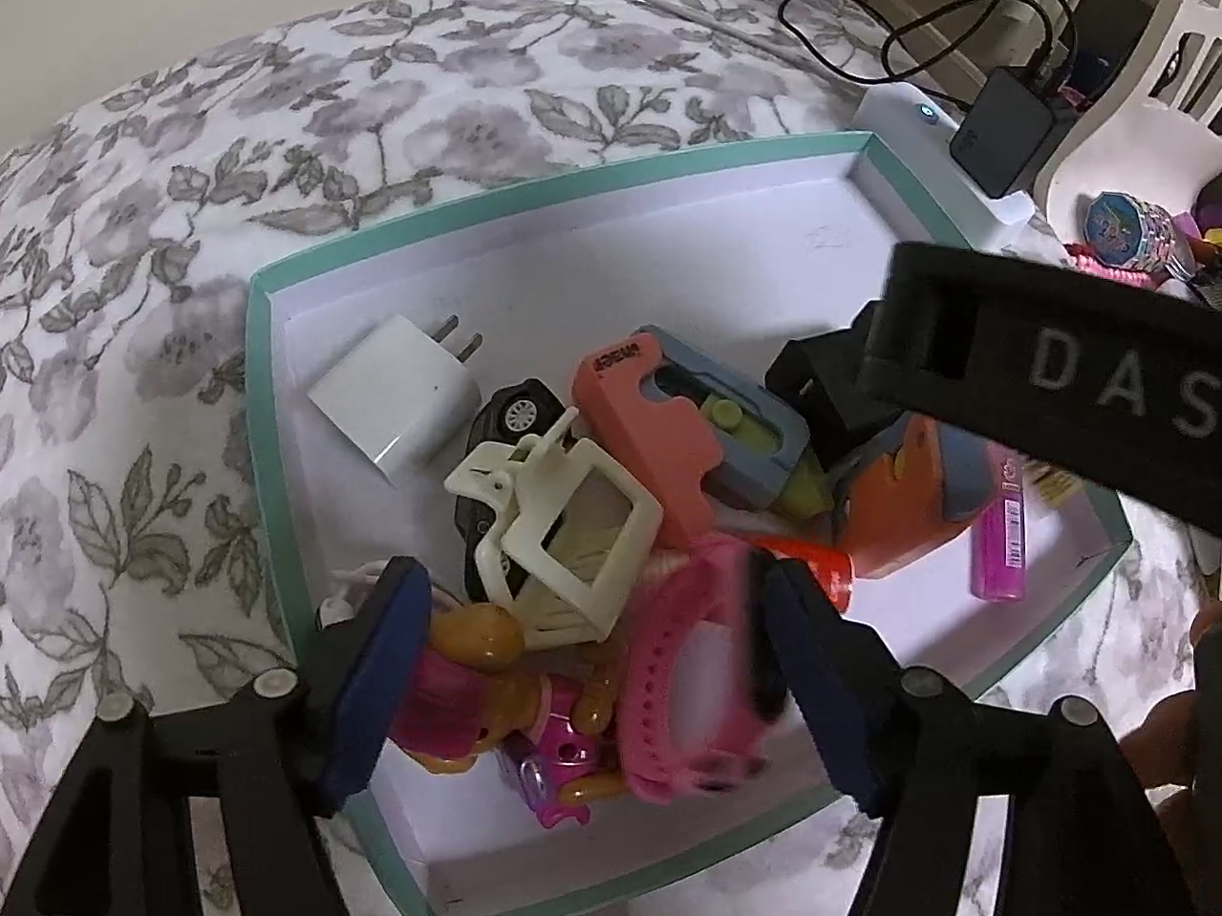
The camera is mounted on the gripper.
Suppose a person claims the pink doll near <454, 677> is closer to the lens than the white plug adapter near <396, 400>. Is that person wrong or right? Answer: Right.
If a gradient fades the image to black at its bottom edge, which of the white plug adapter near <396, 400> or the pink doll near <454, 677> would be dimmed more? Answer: The pink doll.
